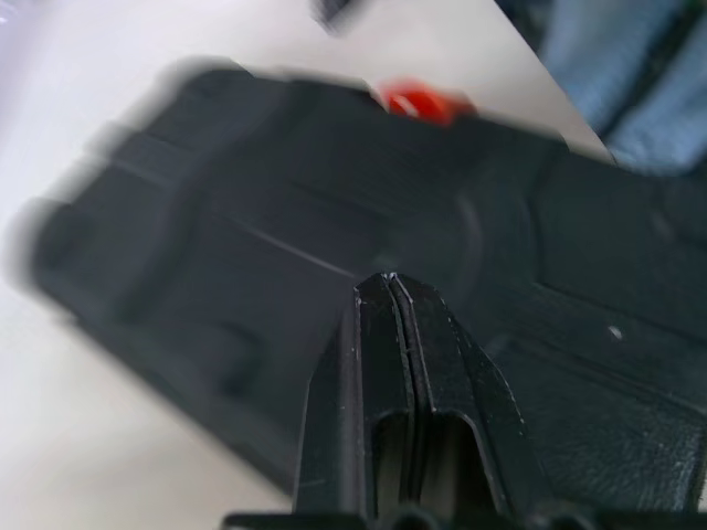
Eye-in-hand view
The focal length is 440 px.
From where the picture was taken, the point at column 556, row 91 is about 27.6 centimetres away.
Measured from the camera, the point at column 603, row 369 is 11.3 centimetres away.
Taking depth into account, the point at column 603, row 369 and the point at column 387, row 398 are 8.3 centimetres apart.
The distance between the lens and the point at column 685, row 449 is 10.1 centimetres.
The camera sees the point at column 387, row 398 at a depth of 5.8 centimetres.
